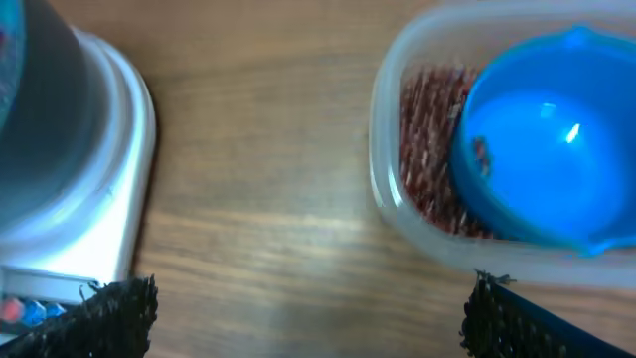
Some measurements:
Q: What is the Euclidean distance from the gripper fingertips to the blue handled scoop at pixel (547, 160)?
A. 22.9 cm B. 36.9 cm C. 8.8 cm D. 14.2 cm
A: D.
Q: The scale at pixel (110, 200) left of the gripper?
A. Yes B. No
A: A.
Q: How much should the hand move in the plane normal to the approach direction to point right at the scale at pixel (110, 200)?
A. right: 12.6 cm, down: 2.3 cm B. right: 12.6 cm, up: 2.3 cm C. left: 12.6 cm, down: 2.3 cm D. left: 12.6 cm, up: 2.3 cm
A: C.
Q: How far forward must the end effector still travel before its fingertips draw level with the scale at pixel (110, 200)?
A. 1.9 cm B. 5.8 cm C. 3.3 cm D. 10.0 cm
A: D.
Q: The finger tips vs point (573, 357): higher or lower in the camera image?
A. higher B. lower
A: A.
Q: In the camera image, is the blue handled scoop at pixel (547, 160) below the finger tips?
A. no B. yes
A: A.
